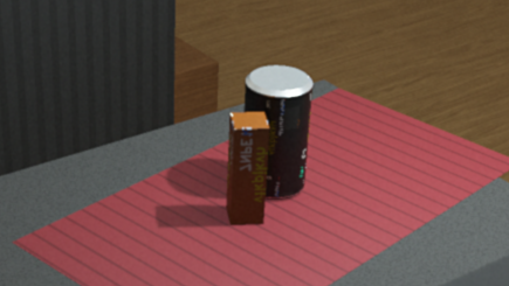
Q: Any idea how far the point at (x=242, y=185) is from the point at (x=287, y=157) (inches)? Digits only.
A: 2.6
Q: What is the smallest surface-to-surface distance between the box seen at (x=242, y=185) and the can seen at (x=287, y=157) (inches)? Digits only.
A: 0.5
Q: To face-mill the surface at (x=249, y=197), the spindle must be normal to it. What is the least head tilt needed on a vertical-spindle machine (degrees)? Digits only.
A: 90
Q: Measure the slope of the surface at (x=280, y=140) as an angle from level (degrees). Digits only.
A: 90
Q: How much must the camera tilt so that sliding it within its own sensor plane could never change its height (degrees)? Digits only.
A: 62
